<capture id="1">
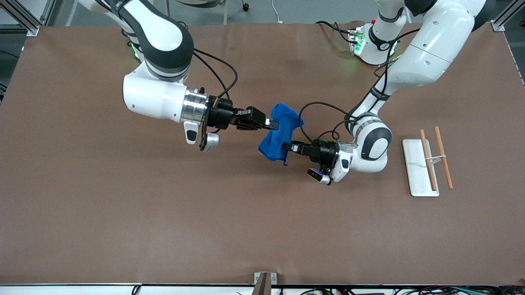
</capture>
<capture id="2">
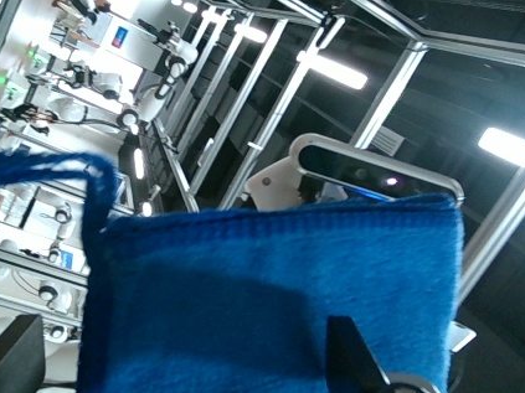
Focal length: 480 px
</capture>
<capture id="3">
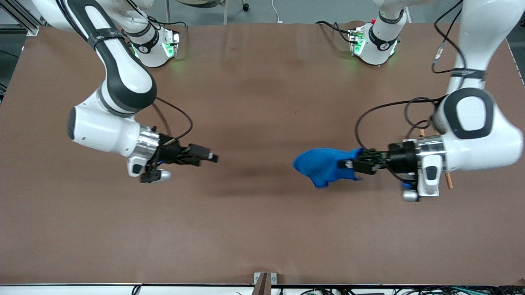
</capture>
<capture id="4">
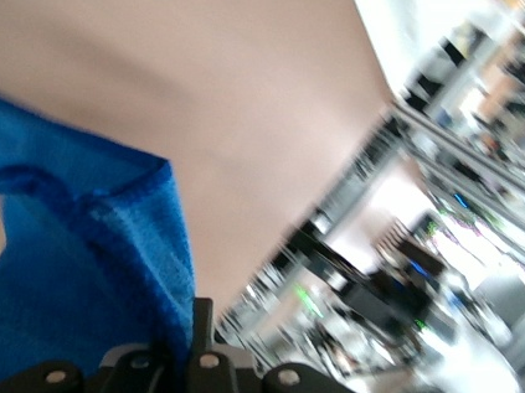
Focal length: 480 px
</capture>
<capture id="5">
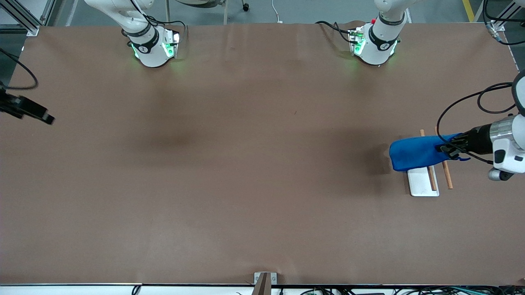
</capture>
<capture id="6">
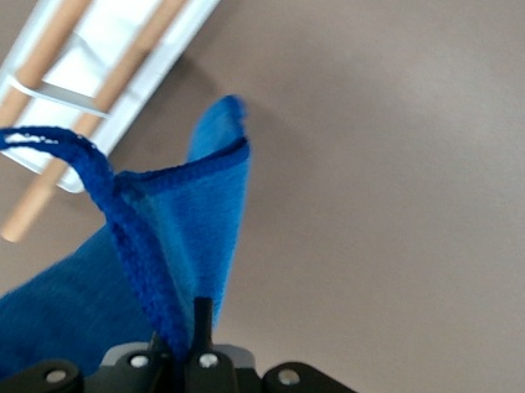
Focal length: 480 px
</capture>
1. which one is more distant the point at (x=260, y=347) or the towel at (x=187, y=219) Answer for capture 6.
the point at (x=260, y=347)
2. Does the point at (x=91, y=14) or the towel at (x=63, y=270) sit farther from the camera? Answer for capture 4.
the point at (x=91, y=14)
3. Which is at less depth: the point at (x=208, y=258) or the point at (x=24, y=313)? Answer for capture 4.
the point at (x=24, y=313)
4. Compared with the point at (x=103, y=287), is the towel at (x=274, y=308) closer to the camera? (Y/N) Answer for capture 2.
N
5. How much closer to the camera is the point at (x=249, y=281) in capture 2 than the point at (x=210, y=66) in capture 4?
55.1 centimeters
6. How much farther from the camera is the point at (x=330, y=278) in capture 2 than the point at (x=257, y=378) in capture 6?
4.0 centimeters
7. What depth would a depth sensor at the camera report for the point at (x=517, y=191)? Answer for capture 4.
126.2 centimeters
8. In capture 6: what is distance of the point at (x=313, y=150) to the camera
43.8 centimeters
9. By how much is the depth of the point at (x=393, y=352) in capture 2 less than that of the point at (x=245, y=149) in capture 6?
9.5 centimeters
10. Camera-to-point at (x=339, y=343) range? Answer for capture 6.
55.3 centimeters
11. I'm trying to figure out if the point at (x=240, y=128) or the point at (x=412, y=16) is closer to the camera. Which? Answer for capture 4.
the point at (x=240, y=128)
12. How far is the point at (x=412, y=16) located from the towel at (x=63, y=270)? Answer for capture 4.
104.0 centimeters
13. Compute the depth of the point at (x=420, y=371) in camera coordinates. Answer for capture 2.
17.7 centimeters
